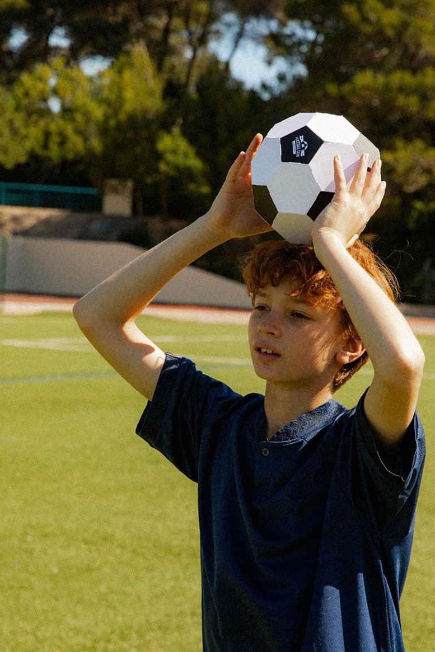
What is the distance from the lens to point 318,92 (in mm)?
30062

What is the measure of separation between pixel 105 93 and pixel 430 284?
1678 cm

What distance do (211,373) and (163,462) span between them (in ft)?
16.6

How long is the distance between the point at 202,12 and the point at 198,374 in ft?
126

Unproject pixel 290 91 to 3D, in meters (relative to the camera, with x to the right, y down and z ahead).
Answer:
(2.88, -9.19, 33.08)

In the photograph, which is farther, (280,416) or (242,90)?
(242,90)

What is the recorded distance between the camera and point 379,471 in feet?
4.90

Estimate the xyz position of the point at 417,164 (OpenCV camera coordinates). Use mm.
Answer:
(6853, -5546, 28781)

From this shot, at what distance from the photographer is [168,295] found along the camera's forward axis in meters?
32.7

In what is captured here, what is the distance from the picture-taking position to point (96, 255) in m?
33.5

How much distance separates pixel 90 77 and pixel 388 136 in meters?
15.6

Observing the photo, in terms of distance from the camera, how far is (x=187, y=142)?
33.5 meters

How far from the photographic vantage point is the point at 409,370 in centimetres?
147

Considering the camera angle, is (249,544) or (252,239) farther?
(252,239)

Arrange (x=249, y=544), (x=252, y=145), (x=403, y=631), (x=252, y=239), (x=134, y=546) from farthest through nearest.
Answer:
(x=252, y=239) → (x=134, y=546) → (x=403, y=631) → (x=252, y=145) → (x=249, y=544)

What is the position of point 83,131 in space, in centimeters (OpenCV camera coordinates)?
(-597, -868, 3792)

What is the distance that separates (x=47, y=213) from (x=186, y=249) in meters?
36.1

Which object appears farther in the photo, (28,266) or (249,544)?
(28,266)

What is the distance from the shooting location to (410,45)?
30.1 meters

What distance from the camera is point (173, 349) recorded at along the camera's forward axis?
1445 centimetres

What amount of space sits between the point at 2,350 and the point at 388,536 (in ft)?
42.0

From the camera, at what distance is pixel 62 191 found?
37.8 m

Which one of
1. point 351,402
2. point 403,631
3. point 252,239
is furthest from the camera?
point 252,239
